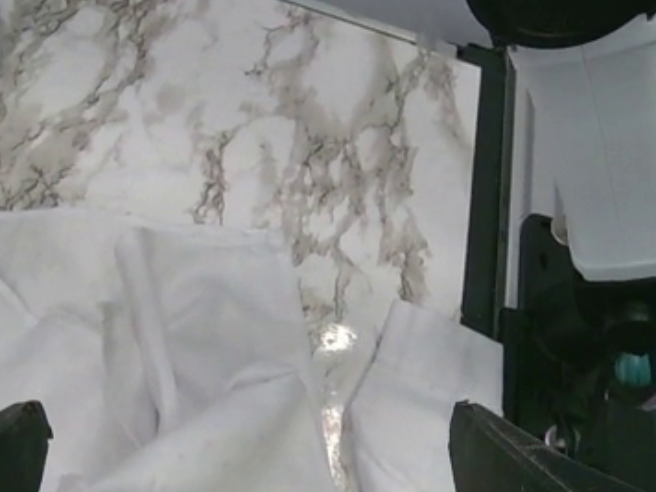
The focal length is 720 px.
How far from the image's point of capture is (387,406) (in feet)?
1.61

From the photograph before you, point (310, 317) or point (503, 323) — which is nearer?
point (310, 317)

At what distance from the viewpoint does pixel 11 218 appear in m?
0.48

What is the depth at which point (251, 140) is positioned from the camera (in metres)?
0.57

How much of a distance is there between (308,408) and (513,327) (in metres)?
0.19

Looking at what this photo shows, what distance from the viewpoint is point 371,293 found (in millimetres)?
535

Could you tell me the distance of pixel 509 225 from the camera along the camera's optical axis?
60.4 cm

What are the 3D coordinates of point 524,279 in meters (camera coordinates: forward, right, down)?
(0.577, 0.153, 0.027)

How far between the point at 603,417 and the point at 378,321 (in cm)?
18.2

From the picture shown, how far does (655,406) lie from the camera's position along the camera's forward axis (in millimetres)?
559

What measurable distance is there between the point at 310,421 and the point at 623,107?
0.25 m

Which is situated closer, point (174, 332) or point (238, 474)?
point (238, 474)

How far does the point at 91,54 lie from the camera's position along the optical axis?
0.56 m

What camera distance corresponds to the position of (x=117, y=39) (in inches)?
22.57

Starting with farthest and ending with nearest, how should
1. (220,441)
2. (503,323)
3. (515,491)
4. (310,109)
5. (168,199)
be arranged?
(310,109) > (503,323) > (168,199) > (220,441) > (515,491)

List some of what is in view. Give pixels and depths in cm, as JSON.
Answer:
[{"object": "cloth", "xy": [268, 435], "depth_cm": 38.7}]

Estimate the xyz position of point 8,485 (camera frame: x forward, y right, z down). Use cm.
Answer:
(12.1, -5.7, 4.2)

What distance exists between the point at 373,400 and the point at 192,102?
267mm
